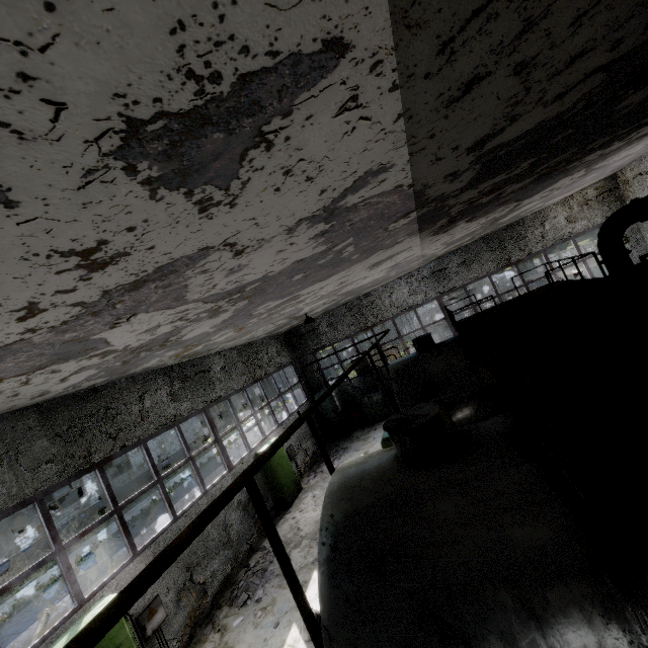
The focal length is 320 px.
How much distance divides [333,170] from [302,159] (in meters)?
0.48

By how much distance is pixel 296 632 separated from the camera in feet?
23.1

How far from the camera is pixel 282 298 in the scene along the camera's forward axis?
26.8ft

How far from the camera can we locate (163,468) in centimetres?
3030

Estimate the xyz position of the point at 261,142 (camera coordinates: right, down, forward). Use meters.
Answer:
(-0.41, -1.20, 2.14)

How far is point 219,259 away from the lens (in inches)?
150

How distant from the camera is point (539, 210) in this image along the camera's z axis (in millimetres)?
15734

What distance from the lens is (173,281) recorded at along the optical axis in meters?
3.85

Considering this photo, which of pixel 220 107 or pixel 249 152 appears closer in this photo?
pixel 220 107

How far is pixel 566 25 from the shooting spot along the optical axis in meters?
2.37

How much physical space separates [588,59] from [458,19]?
218 centimetres

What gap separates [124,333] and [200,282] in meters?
1.76

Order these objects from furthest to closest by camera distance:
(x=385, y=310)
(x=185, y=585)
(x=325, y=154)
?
(x=385, y=310) > (x=185, y=585) > (x=325, y=154)

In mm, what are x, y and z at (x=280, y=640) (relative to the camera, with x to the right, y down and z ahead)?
(-932, 6851, 7016)

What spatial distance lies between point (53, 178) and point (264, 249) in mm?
2546

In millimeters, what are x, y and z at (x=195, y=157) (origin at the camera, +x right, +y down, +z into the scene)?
(-793, -1031, 2006)

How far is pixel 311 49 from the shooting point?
1.63m

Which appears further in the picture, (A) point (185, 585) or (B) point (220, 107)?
(A) point (185, 585)

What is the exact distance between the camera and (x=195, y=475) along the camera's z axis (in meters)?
10.3

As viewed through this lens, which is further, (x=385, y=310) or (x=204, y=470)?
(x=204, y=470)

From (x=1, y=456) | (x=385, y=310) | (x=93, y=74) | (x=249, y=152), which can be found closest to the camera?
(x=93, y=74)

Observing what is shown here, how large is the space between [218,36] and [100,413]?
9.58 metres

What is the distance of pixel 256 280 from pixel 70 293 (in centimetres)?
278
